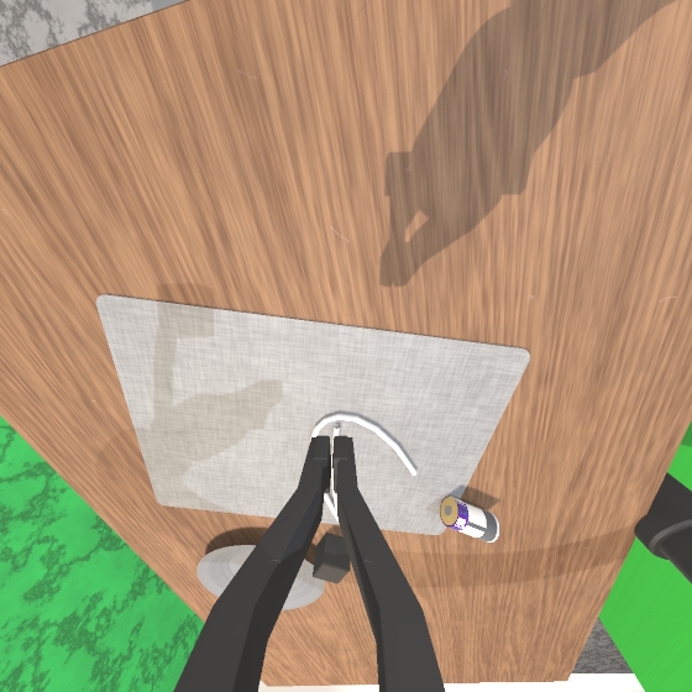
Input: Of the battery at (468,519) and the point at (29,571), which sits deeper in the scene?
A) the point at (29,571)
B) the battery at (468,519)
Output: A) the point at (29,571)
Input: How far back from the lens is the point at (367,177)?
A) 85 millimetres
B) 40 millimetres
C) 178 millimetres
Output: C) 178 millimetres
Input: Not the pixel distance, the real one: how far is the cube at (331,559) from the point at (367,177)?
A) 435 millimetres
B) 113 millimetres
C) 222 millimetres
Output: A) 435 millimetres
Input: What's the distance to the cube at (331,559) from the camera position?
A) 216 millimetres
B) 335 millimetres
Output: B) 335 millimetres
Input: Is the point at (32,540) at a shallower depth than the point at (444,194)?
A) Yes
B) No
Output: B) No
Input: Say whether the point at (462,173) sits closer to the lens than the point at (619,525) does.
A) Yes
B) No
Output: A) Yes
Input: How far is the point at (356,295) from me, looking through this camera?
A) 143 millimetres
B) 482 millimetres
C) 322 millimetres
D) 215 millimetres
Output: D) 215 millimetres
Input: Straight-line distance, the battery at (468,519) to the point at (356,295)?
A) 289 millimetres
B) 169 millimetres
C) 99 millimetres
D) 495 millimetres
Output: A) 289 millimetres
